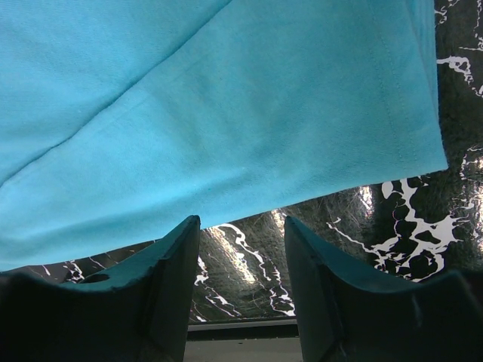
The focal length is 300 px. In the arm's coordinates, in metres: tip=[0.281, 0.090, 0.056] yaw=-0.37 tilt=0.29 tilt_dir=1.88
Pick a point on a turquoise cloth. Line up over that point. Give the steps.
Turquoise cloth: at (152, 113)
Going straight down, the gripper lands at: (254, 173)
Error right in the image: about -0.059 m
Error up in the image: about 0.037 m
Image right, in the arm's axes = (cos(yaw), sin(yaw)) = (cos(-0.37), sin(-0.37)) = (0.932, -0.362)
Image up, in the arm's axes = (-sin(yaw), cos(yaw)) = (0.362, 0.932)
Move = error right * image right + error up * image up = -0.059 * (0.932, -0.362) + 0.037 * (0.362, 0.932) = (-0.042, 0.056) m
Target = tip + move = (0.281, 0.090) + (-0.042, 0.056) = (0.239, 0.146) m
Length of the move = sqrt((-0.042)^2 + 0.056^2) = 0.070 m
Lined up before the move (within 0.02 m)? 0.070 >= 0.02, so no
